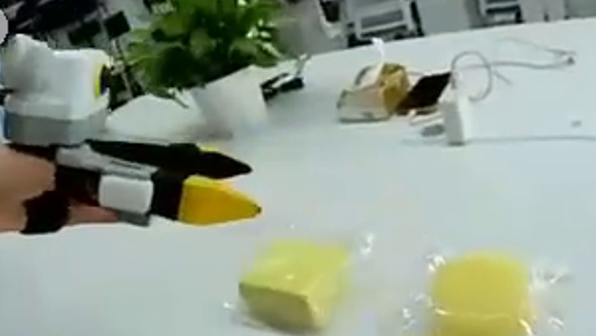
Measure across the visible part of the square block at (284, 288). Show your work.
Actual span ≈ 10.0 cm
Endpoints: (239, 288), (348, 288)
Apparent span = 348 − 239 = 109 px
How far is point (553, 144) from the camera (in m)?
0.413
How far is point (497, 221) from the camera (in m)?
0.356
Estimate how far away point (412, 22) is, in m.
2.939
